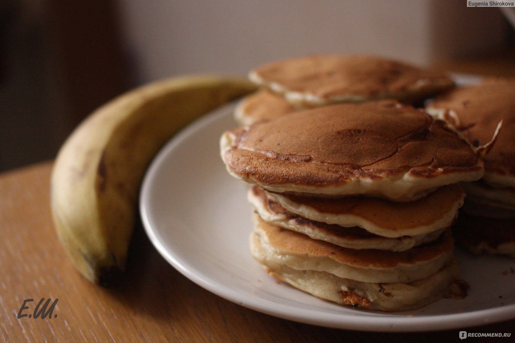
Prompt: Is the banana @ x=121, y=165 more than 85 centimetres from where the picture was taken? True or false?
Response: false

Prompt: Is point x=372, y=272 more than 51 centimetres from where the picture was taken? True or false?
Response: false

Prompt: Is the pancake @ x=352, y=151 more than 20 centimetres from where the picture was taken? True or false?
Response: true

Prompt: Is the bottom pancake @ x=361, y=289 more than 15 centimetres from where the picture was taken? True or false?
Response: true

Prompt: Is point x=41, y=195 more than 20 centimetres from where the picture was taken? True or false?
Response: true

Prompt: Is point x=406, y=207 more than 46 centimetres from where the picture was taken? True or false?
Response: false

